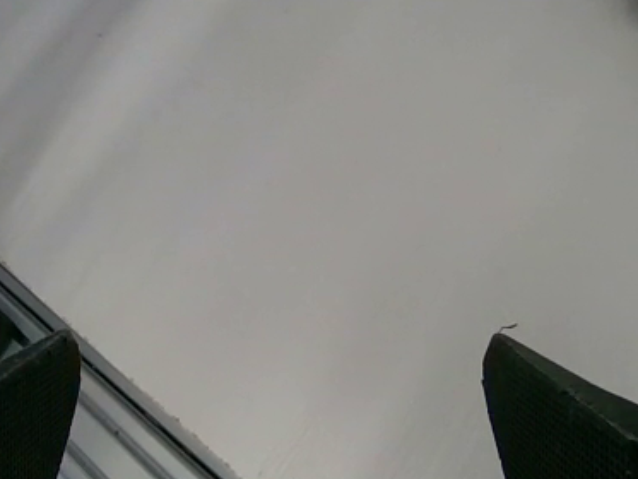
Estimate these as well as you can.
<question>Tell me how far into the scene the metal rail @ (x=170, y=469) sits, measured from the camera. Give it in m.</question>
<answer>The camera is 0.41 meters from the metal rail @ (x=170, y=469).</answer>
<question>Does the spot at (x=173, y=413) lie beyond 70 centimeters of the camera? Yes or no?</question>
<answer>no</answer>
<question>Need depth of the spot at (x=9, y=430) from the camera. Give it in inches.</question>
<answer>4 inches, roughly.</answer>
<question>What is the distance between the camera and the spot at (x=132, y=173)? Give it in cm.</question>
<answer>The camera is 54 centimeters from the spot at (x=132, y=173).</answer>
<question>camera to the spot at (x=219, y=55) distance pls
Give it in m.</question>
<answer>Looks like 0.55 meters.</answer>
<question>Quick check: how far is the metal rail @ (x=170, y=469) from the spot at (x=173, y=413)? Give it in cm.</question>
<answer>Straight line: 4 centimeters.</answer>
